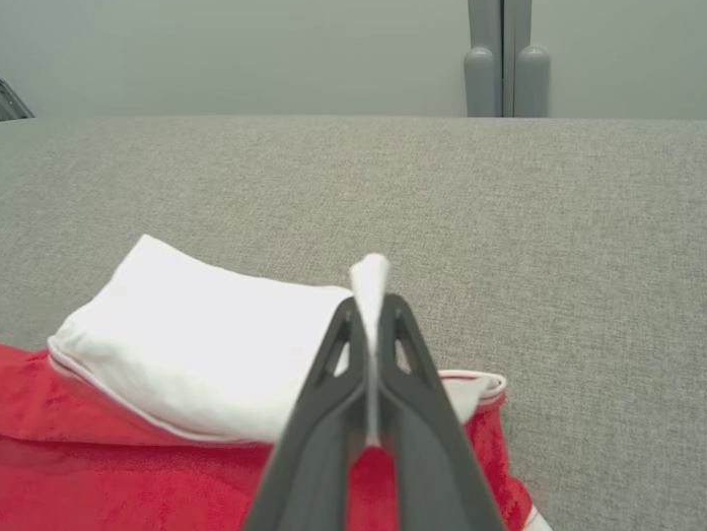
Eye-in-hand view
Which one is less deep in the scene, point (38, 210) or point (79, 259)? Point (79, 259).
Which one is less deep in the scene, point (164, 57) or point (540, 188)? Point (540, 188).
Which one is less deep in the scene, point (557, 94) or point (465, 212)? Point (465, 212).
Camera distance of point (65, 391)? ~7.2 inches.
